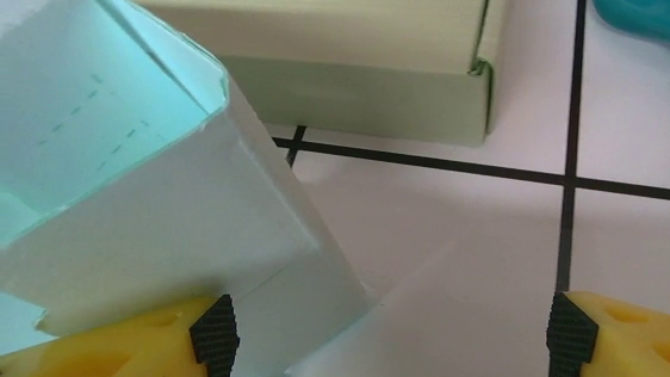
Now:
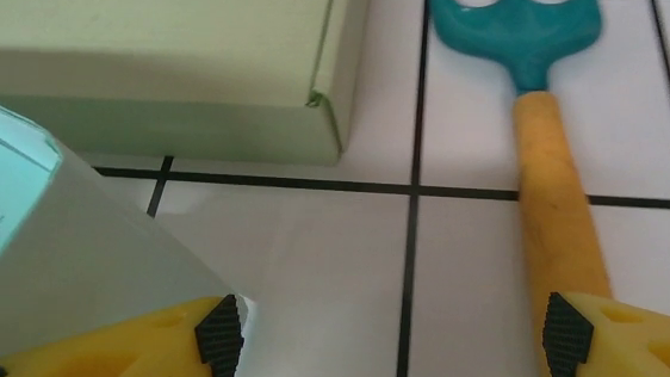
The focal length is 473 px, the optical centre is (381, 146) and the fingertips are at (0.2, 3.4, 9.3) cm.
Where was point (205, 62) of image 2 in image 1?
[356, 24]
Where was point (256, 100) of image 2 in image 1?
[412, 66]
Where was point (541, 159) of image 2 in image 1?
out of view
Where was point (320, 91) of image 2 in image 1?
[484, 58]
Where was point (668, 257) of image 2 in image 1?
out of view
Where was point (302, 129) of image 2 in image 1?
[454, 101]
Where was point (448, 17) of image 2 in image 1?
out of view
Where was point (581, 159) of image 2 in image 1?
out of view
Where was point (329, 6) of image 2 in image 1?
out of view
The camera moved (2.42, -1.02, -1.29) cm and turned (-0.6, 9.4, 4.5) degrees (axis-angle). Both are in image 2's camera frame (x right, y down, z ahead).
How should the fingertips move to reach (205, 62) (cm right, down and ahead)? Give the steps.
Same point in image 1: (356, 24)
Lens distortion: small
Without the rotation = (356, 24) rotated by (0.6, -9.4, -4.5) degrees = (267, 21)
Disparity in x = 267 − 205 = 62 px
Pixels from centre = 267 − 381 = -114 px
Depth = (focal length × move right − pixels from centre × move ahead) / disparity = (473 × 2.42 − (-114) × (-1.29)) / 62 = (1144.66 − 147.06) / 62 = 997.6 / 62 = 16.1 cm
Right of the camera = (x − centre x) × depth / focal length = (205 − 381) × 16.1 / 473 = -6.0 cm
Down from the camera = (y − centre y) × depth / focal length = (62 − 146) × 16.1 / 473 = -2.9 cm
From the fingertips = (right, down, depth) − fingertips = (-6.0, -2.9, 16.1) − (0.2, 3.4, 9.3) = (-6.2, -6.3, 6.8) cm
If I closed now, would that point be between the fingertips? no
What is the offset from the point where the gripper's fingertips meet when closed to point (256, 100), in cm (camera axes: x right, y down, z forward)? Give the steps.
Same point in image 1: (412, 66)
Lens distortion: small
Without the rotation = (412, 66) rotated by (0.6, -9.4, -4.5) degrees = (328, 61)
Disparity in x = 328 − 256 = 72 px
Pixels from centre = 328 − 381 = -53 px
Depth = (focal length × move right − pixels from centre × move ahead) / disparity = (473 × 2.42 − (-53) × (-1.29)) / 72 = (1144.66 − 68.37) / 72 = 1076.29 / 72 = 14.9 cm
Right of the camera = (x − centre x) × depth / focal length = (256 − 381) × 14.9 / 473 = -3.9 cm
Down from the camera = (y − centre y) × depth / focal length = (100 − 146) × 14.9 / 473 = -1.4 cm
From the fingertips = (right, down, depth) − fingertips = (-3.9, -1.4, 14.9) − (0.2, 3.4, 9.3) = (-4.1, -4.8, 5.6) cm
If I closed now, would that point be between the fingertips? no
